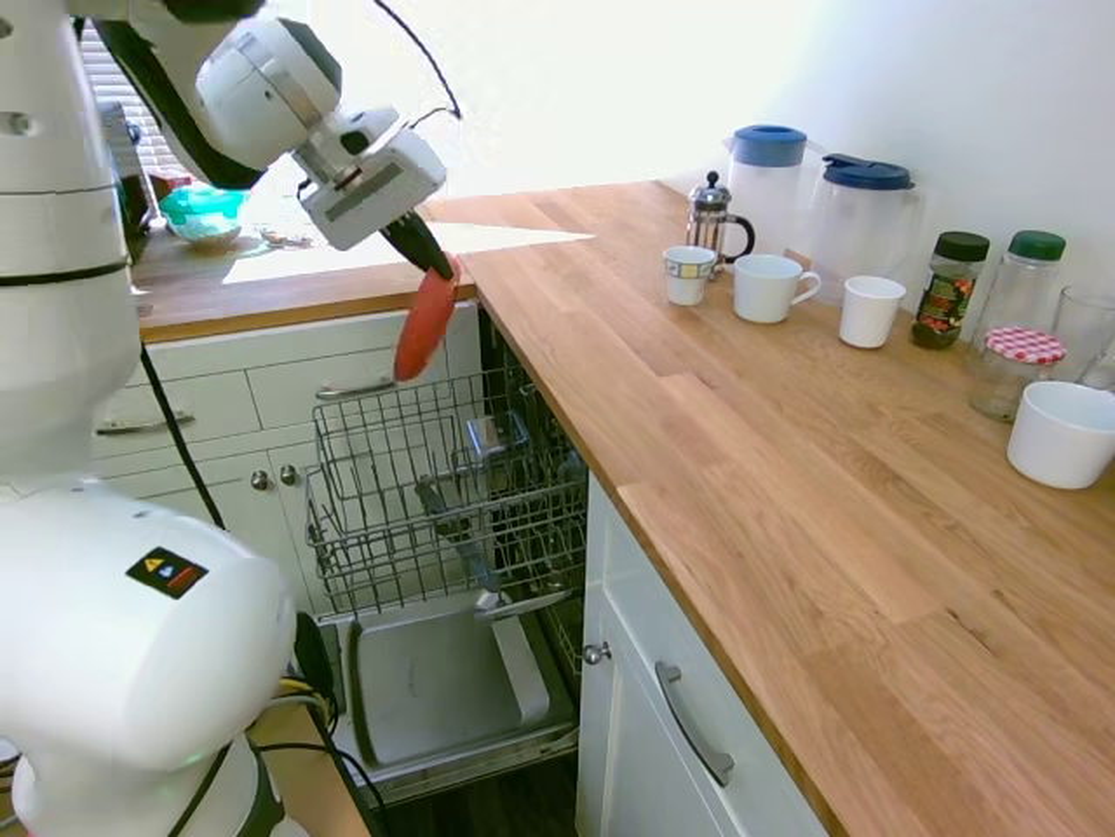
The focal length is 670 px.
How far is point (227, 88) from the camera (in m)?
0.628
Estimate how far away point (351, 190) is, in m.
0.807
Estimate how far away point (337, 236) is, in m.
0.862
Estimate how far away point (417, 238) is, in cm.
83.7
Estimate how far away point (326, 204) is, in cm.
83.0
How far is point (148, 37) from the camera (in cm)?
47.1
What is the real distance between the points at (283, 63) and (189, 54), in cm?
15.7
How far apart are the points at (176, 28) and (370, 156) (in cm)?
29.0
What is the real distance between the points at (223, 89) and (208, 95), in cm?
1.5
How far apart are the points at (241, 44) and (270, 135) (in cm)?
8.5
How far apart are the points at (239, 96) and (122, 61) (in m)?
0.125
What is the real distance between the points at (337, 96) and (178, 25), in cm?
22.6
